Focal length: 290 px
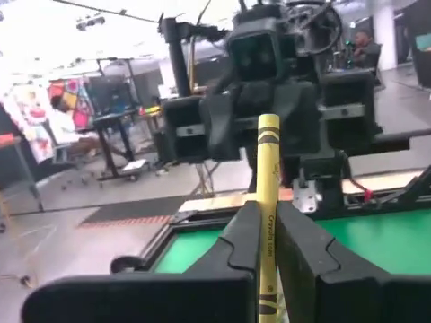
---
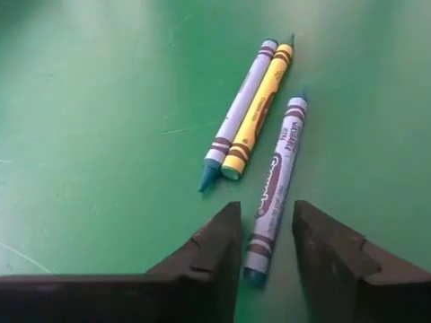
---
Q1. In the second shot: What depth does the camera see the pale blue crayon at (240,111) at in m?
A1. 0.12m

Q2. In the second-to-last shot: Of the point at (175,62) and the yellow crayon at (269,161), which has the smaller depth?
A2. The yellow crayon at (269,161)

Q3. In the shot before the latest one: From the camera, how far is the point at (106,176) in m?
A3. 4.55m

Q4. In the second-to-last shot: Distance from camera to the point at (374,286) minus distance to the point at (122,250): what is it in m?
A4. -2.41m

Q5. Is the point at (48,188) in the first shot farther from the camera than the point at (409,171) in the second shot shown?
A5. Yes

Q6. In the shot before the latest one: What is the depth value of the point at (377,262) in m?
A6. 0.42m

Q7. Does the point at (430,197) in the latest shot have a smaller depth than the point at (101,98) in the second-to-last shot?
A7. Yes

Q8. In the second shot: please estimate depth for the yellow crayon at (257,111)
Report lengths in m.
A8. 0.12m

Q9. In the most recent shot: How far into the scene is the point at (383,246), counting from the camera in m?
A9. 0.09m

